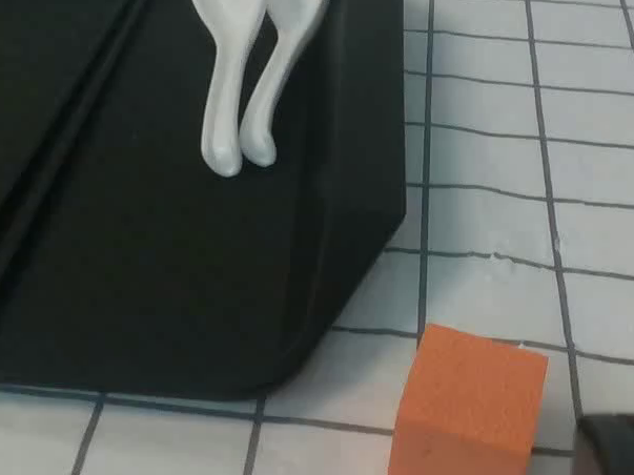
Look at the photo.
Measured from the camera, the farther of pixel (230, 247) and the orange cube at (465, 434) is pixel (230, 247).
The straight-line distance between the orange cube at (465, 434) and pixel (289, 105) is nineteen centimetres.
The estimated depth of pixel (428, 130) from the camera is thirty-nine centimetres.
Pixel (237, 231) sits thirty-three centimetres from the camera.
